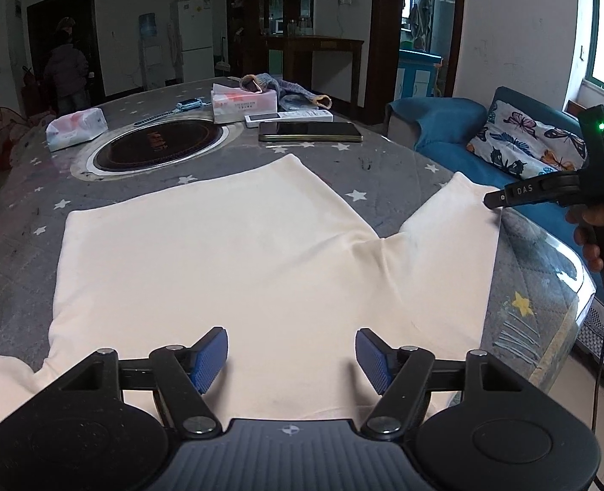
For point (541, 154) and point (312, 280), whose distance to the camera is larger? point (541, 154)
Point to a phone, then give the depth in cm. (310, 131), 47.9cm
